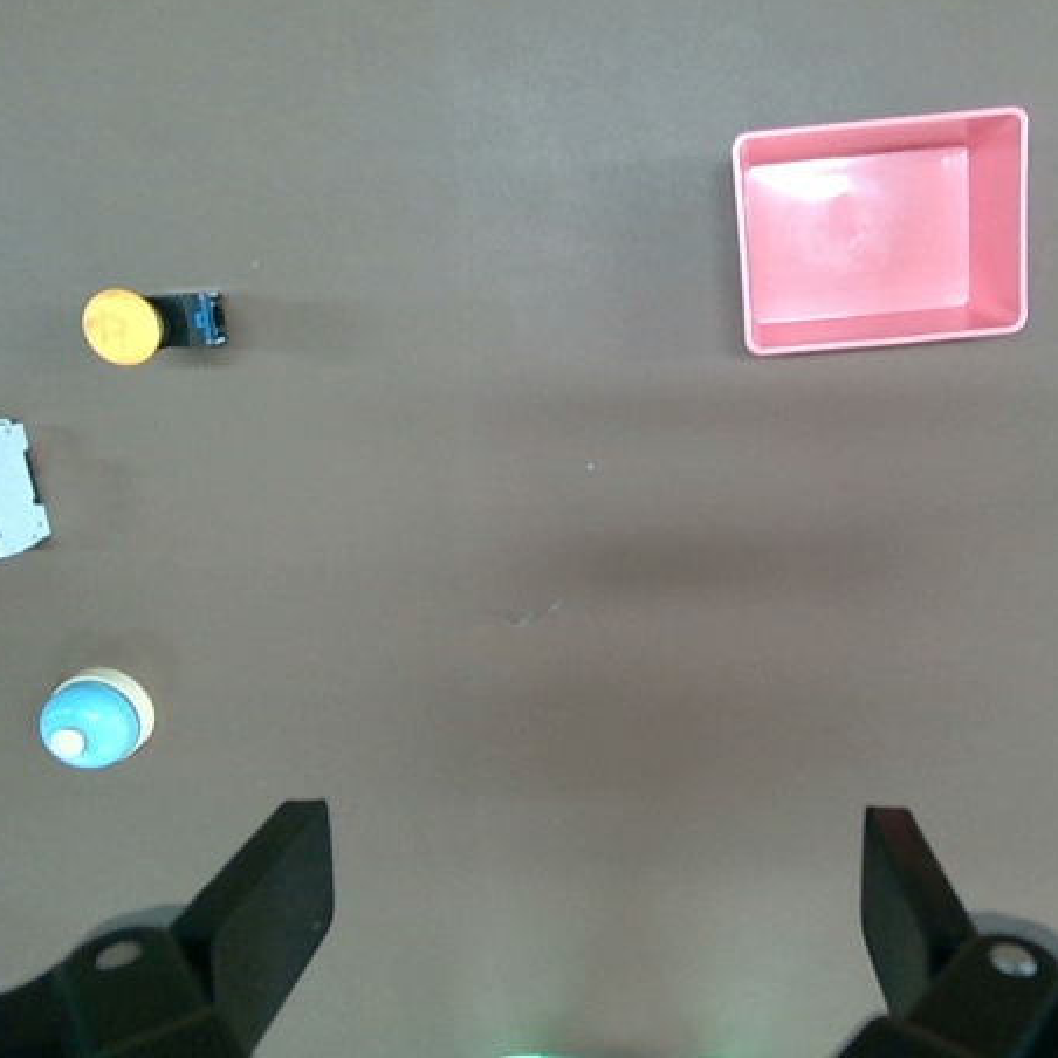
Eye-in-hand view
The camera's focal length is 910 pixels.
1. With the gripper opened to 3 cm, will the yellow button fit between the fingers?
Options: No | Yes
No
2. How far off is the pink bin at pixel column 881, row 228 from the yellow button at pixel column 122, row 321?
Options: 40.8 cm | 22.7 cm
40.8 cm
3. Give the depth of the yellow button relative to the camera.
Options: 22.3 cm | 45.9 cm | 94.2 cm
45.9 cm
